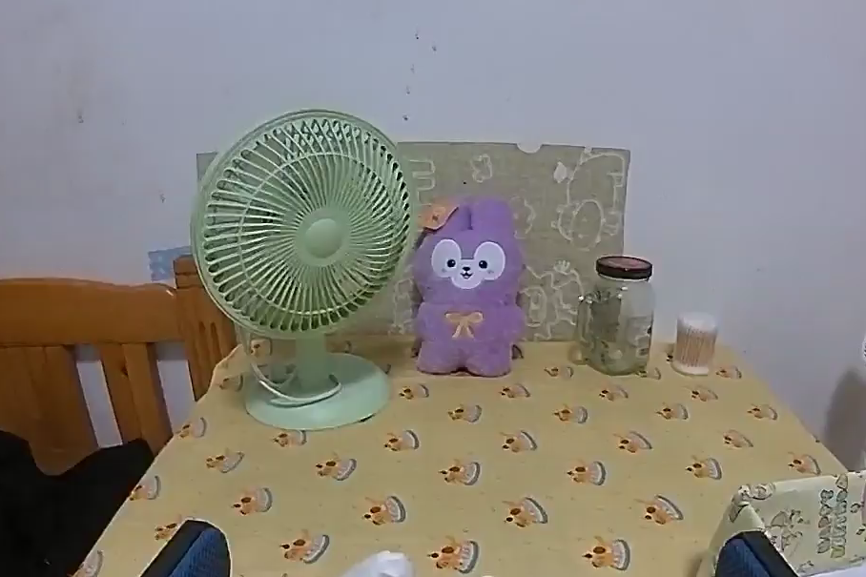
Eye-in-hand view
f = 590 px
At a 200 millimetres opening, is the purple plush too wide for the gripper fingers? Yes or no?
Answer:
No.
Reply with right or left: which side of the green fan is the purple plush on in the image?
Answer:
right
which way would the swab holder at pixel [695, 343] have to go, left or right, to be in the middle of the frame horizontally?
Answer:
left
